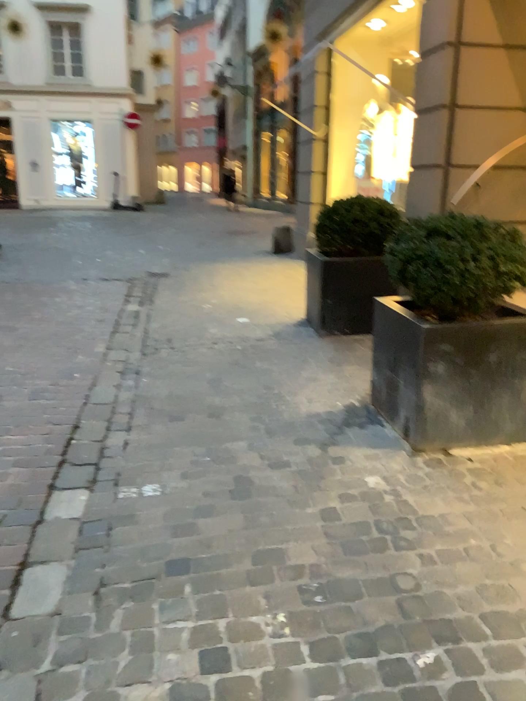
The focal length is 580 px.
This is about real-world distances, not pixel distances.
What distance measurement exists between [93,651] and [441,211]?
3706 mm

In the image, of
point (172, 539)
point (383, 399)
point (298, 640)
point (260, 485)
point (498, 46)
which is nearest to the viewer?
point (298, 640)

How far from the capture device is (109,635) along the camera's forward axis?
162 centimetres

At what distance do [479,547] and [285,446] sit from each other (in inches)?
39.9

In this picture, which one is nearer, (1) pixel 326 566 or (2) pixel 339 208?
(1) pixel 326 566

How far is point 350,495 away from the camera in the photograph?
2.31 m

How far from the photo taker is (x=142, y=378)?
3629mm

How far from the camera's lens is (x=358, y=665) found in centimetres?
152

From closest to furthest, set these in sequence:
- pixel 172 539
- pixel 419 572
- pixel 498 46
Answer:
pixel 419 572, pixel 172 539, pixel 498 46

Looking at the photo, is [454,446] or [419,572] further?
[454,446]

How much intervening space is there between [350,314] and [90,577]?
3.03m

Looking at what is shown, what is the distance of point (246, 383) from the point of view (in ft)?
11.6

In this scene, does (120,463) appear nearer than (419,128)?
Yes

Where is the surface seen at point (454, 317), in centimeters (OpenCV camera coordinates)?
(90, -12, 270)

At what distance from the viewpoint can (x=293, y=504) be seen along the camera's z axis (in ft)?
7.42

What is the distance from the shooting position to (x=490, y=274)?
2.42 m

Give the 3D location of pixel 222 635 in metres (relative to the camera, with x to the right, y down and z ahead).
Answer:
(-0.11, 0.81, 1.61)

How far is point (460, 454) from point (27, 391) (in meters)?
2.40

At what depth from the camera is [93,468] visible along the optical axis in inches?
101

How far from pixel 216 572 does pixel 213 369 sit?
199 cm

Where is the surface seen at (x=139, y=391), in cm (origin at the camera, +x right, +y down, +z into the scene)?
(-72, 29, 341)

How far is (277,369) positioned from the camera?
3750 mm

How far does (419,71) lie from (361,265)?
151 cm
